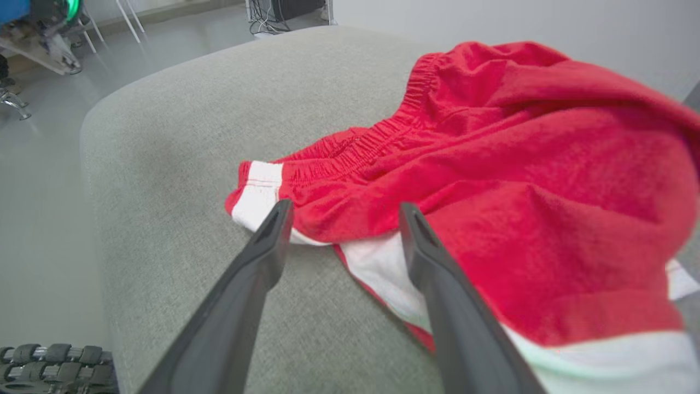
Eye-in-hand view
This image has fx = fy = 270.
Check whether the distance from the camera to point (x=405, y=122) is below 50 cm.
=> Yes.
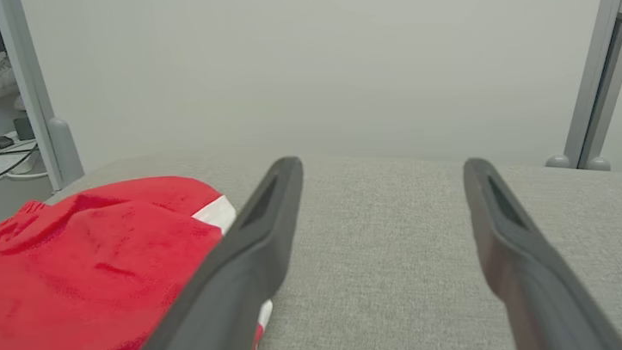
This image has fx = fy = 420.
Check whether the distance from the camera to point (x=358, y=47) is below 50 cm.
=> No.
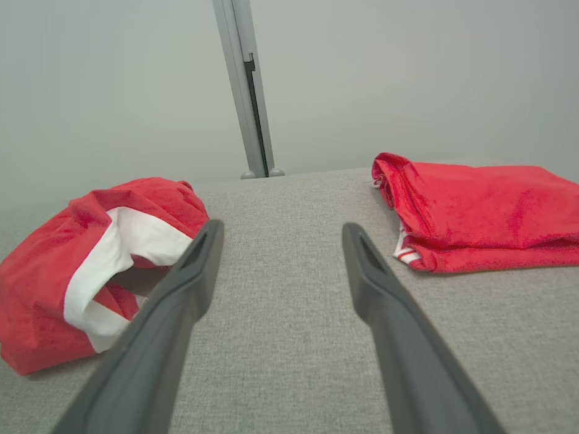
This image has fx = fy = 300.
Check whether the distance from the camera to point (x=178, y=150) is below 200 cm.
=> Yes.
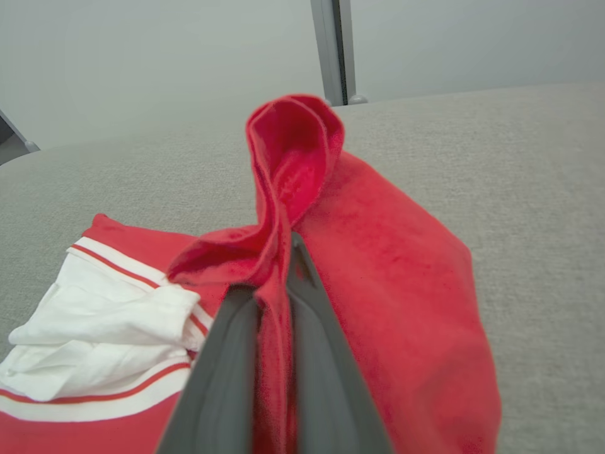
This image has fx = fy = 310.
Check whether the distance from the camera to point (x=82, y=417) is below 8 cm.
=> No.
